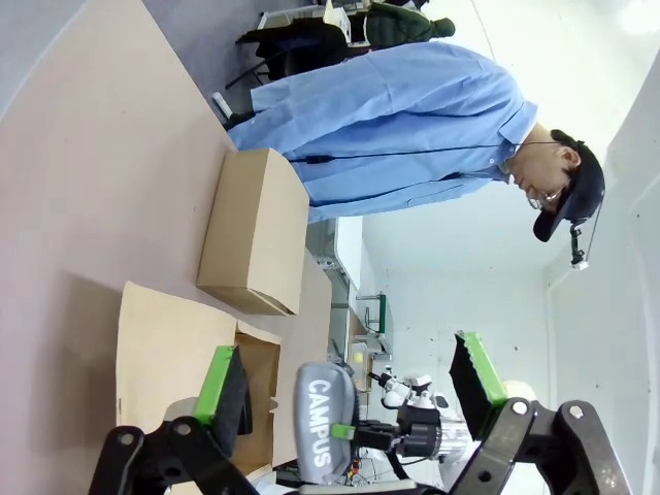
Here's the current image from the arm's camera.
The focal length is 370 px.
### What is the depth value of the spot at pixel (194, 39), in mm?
It's 1715mm away.

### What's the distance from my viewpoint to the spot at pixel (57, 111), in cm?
Somewhere near 28cm.

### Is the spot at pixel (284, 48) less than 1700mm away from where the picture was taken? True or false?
False.

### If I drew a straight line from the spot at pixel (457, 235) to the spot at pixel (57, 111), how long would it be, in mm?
I'd say 3404mm.

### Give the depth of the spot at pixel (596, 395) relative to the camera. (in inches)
Estimated at 85in.

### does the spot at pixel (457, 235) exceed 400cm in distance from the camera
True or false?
False.

